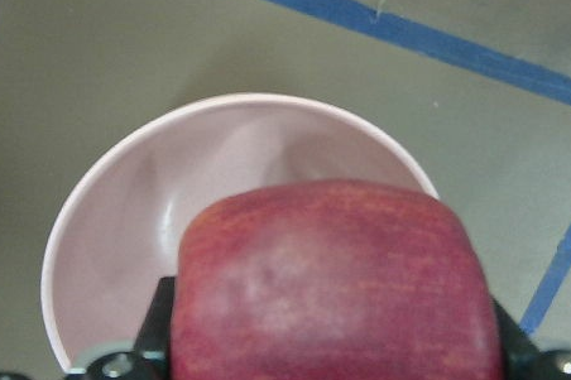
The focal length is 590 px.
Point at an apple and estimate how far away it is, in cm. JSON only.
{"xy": [335, 341], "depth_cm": 11.2}
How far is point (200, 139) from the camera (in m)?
0.204
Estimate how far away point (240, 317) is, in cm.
11.5
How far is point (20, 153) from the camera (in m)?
0.205
